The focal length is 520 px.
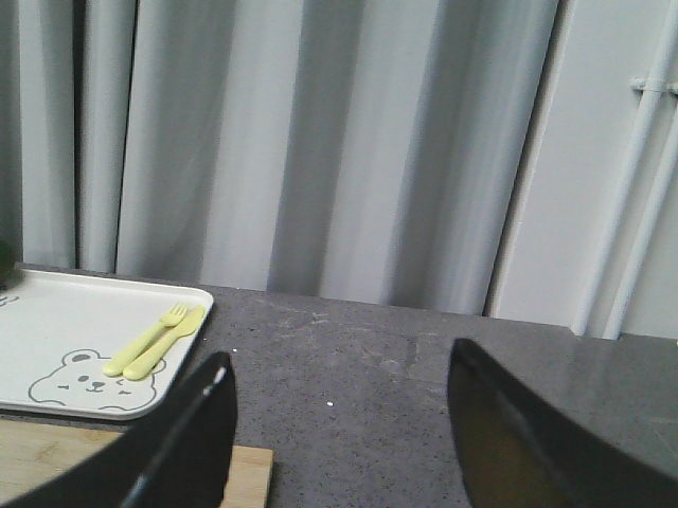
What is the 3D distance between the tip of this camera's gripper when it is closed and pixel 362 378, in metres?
0.481

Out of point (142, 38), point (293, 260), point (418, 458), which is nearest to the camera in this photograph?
point (418, 458)

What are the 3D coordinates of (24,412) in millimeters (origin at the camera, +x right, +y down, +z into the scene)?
(-270, 148, 457)

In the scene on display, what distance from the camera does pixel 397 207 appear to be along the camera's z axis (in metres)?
0.725

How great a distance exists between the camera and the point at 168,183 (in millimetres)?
741

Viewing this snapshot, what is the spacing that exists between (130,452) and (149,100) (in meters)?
0.676

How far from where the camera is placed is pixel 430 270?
78.6 cm

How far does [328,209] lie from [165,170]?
0.778 ft

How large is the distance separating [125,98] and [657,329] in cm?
81.3

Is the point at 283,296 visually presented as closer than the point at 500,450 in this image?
No

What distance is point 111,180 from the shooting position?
2.345ft

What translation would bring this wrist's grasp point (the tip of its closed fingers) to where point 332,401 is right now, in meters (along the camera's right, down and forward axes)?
(-0.007, 0.132, 0.418)

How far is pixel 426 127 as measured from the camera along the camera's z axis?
697mm

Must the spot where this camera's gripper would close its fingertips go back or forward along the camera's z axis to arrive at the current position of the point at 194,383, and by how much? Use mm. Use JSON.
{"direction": "back", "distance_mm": 20}

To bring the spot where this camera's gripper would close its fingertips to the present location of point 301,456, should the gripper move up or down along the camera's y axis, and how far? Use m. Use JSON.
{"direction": "down", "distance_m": 0.154}

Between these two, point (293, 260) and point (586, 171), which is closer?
point (586, 171)

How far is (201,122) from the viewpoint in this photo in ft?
2.420

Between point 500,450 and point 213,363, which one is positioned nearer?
point 500,450

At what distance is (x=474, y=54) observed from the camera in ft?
2.267

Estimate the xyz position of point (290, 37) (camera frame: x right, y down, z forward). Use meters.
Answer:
(-0.057, -0.258, 0.660)

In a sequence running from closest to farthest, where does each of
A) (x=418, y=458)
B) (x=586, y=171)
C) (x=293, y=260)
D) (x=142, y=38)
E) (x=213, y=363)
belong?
(x=213, y=363) → (x=418, y=458) → (x=142, y=38) → (x=586, y=171) → (x=293, y=260)

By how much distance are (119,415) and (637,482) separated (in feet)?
1.559

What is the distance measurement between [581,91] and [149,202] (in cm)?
59.2

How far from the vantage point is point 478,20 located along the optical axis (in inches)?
26.67

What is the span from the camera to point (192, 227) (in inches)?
31.27

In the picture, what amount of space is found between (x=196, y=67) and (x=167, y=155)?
0.408 feet

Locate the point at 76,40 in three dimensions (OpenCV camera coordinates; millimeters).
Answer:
(-329, -256, 669)
